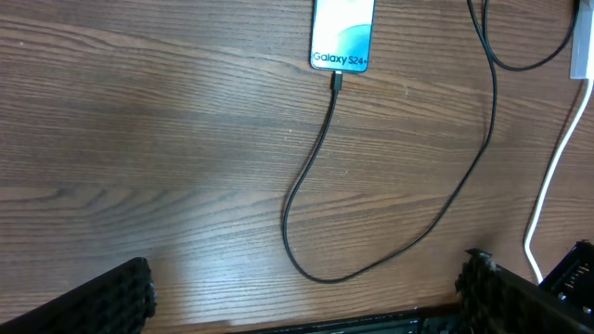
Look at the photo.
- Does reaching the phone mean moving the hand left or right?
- Right, I think.
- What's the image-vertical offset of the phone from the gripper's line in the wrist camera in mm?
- Estimate: 76mm up.
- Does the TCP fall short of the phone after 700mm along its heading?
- Nope
